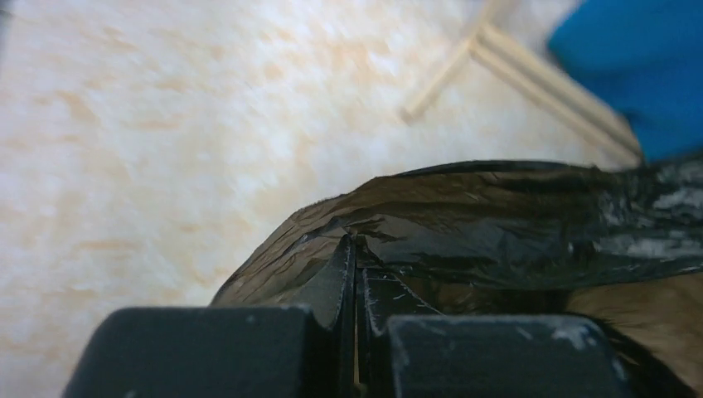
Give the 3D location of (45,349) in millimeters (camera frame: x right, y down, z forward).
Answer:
(-317, 152, 359)

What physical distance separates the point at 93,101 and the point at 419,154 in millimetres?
397

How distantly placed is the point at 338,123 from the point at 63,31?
36.9 centimetres

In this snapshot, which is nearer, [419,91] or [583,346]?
[583,346]

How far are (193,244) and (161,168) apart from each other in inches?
3.86

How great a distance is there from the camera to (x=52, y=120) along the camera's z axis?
1.371 feet

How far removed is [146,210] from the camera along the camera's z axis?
39.8 centimetres

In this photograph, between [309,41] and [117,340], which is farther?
[309,41]

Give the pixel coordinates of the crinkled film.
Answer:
(497, 215)

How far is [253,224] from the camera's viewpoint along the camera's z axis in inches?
15.73

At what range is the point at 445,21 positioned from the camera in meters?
0.478

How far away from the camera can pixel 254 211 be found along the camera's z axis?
403mm

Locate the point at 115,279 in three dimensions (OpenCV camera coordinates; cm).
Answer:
(-25.8, 8.6, 37.8)

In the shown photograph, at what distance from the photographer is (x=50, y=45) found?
0.442 meters

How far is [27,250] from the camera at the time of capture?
38.1 cm

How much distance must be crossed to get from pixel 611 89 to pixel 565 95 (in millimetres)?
44

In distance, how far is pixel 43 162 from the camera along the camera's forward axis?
0.406 meters
